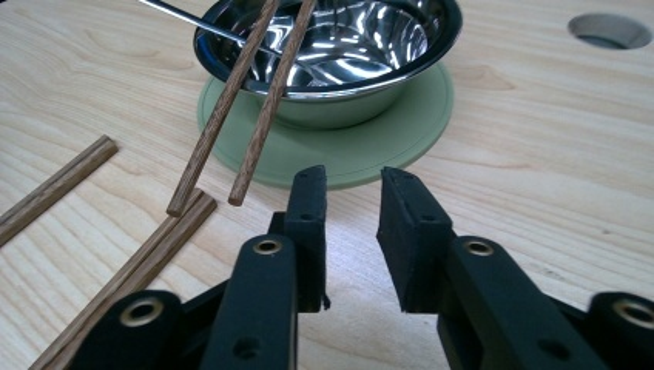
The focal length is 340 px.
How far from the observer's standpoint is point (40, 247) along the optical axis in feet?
0.535

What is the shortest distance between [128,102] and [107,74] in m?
0.048

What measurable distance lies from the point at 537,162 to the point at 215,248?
0.538ft

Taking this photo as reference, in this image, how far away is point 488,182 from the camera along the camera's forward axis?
164 mm

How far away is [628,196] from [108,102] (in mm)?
308

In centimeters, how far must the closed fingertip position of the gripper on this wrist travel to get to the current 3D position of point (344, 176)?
5.9

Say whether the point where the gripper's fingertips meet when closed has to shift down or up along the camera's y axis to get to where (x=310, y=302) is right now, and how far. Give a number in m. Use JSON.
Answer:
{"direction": "down", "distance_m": 0.020}

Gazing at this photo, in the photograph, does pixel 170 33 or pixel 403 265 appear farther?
pixel 170 33

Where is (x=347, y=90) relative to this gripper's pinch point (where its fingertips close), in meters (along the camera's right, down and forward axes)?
(0.000, -0.045, 0.024)

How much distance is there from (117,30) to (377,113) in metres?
0.264

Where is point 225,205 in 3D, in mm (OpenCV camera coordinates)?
(-51, 11, 169)

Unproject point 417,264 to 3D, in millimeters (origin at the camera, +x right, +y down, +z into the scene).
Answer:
(21, 18, 76)

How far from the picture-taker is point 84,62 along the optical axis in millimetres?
270

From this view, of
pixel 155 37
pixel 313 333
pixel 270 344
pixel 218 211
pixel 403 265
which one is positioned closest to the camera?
pixel 270 344

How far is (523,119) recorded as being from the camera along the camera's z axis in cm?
18.8

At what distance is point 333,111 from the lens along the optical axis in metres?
0.163

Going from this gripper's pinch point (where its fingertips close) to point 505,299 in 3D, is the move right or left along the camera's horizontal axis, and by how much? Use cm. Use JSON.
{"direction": "right", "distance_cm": 2.1}

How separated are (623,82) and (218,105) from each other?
0.766ft

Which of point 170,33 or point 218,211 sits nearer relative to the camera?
point 218,211

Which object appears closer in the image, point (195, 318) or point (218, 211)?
point (195, 318)

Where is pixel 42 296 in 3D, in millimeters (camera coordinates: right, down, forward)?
(-126, 50, 147)

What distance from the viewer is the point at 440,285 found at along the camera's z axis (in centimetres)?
7.6

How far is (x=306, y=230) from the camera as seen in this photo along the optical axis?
0.072 m

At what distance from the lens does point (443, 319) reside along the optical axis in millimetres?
73

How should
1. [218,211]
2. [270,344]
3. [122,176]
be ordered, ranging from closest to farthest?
[270,344], [218,211], [122,176]

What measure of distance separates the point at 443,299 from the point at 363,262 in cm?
7.0

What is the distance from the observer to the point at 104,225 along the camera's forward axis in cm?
16.8
